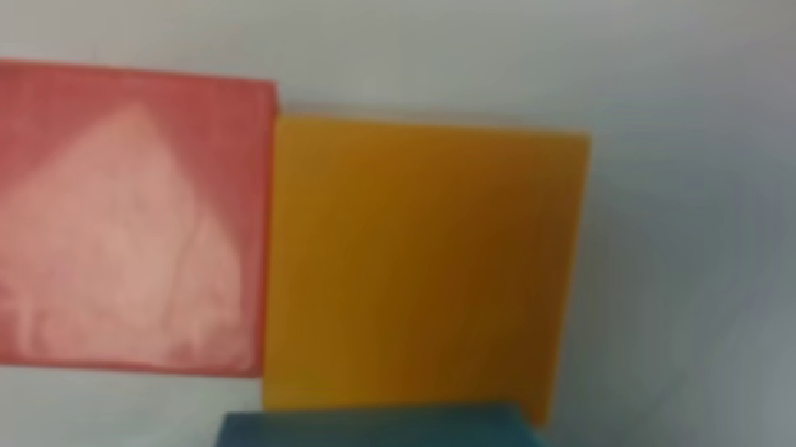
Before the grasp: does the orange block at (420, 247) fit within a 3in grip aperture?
yes
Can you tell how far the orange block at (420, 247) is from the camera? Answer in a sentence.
From the viewpoint of this photo, the orange block at (420, 247) is 11.6cm away.
